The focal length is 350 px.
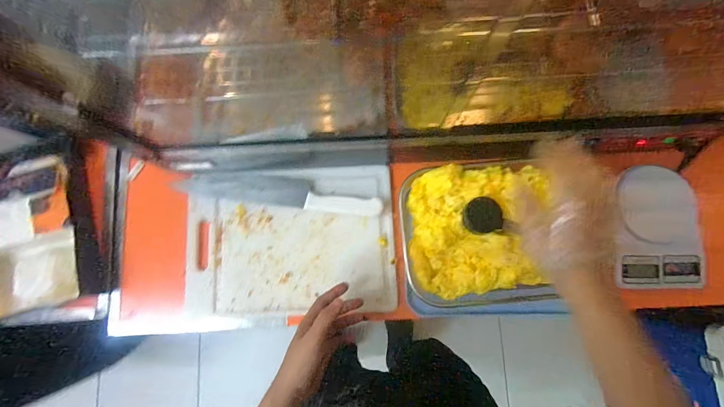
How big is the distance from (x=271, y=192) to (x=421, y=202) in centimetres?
25.2

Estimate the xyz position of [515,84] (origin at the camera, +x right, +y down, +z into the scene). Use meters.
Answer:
(0.237, -0.183, 0.533)

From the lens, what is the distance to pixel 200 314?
22.76 inches

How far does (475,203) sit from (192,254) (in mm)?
480

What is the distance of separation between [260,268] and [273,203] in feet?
0.364

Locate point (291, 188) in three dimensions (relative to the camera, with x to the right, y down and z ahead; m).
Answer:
(-0.121, -0.026, 0.590)

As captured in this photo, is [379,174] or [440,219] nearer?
[440,219]

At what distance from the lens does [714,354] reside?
909 mm

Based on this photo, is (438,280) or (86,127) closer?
(438,280)

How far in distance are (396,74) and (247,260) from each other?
39.7 cm

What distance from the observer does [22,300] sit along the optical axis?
0.547 metres

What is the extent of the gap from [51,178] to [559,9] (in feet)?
2.658

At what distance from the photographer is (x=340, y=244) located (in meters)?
0.584

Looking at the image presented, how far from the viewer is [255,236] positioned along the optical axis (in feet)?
1.930

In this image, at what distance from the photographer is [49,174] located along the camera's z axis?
565 millimetres

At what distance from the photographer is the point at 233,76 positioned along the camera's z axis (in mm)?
517

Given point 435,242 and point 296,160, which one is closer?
point 435,242

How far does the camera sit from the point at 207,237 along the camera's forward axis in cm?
59.5

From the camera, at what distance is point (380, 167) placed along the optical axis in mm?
610

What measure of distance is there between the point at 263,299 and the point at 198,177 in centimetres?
23.4

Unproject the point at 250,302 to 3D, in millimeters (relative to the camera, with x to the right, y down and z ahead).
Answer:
(-185, 165, 573)
